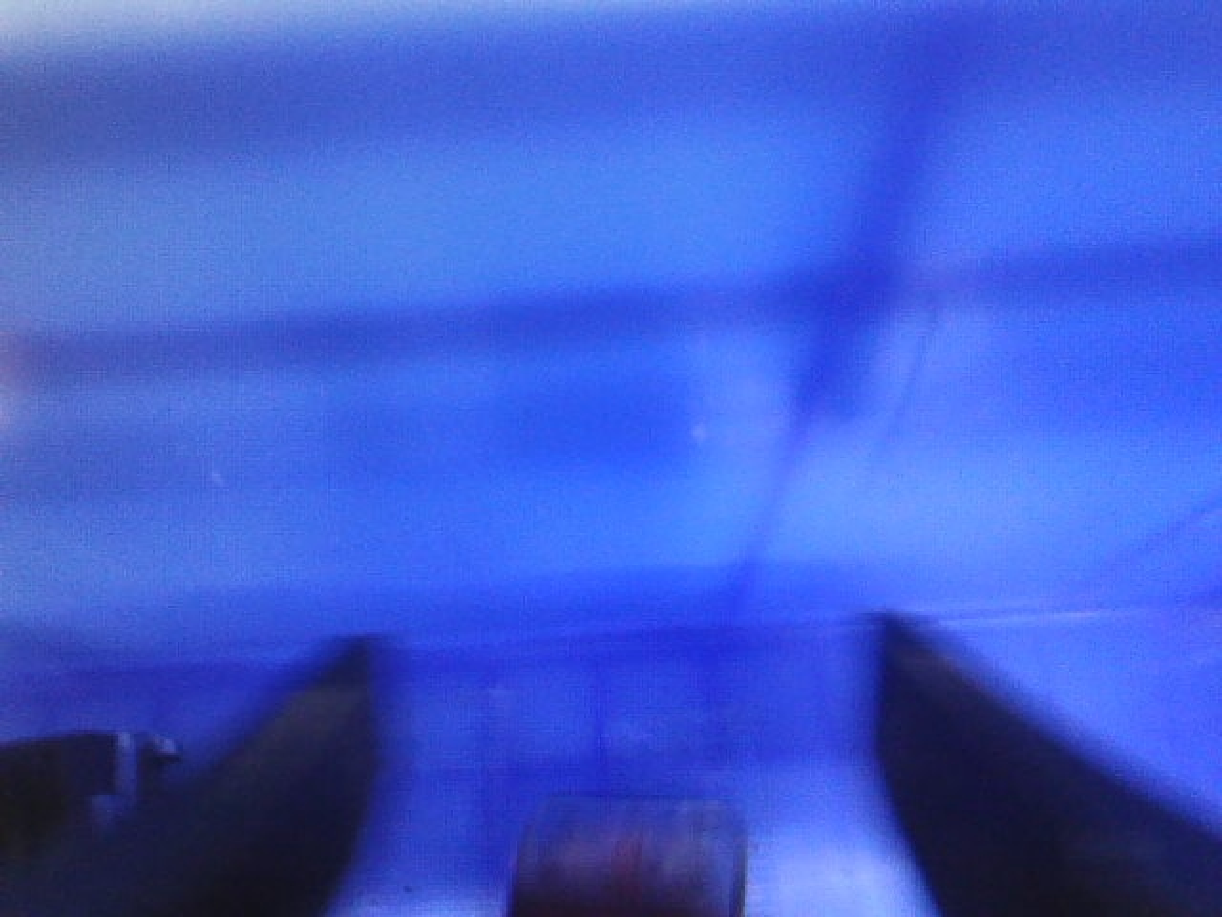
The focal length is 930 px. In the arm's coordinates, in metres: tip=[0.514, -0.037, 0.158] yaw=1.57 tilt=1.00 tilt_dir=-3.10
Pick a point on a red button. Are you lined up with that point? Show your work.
Red button: pixel (631, 856)
Going straight down, the gripper lands at: (624, 692)
Gap right in the image ~ -0.003 m
Gap up in the image ~ -0.007 m
Image right, in the arm's axes = (cos(yaw), sin(yaw)) = (cos(1.57), sin(1.57)) = (0.001, 1.000)
Image up, in the arm's axes = (-sin(yaw), cos(yaw)) = (-1.000, 0.001)
Move = gap right * image right + gap up * image up = -0.003 * (0.001, 1.000) + (-0.007) * (-1.000, 0.001) = (0.007, -0.003) m
Goal = tip + move = (0.514, -0.037) + (0.007, -0.003) = (0.521, -0.040) m
Length of the move = sqrt(0.007**2 + (-0.003)**2) = 0.008 m
Lined up (within 0.02 m)? 0.008 < 0.02, so yes
